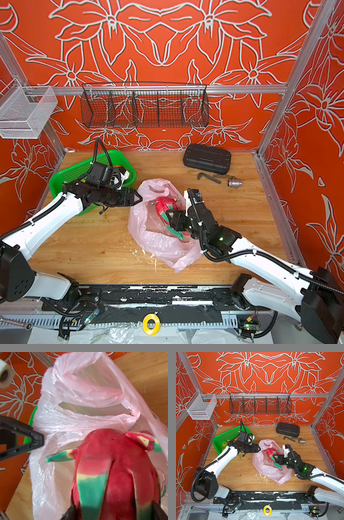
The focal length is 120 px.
Figure out whether pixel column 167, row 404 or the pink dragon fruit located at column 114, row 462 is nearer the camera.
pink dragon fruit located at column 114, row 462
Figure out whether pixel column 21, row 385 or pixel column 78, row 480 is nearer the camera.
pixel column 78, row 480
Ranking pixel column 106, row 516 and pixel column 154, row 357 by distance from the camera, which comes out farther?
pixel column 154, row 357
Does pixel column 47, row 451 fall at a range of less than 8 centimetres from the camera?
Nope.
Pixel column 122, row 480 — depth? Report lengths in centimeters. Roughly is fine.
7
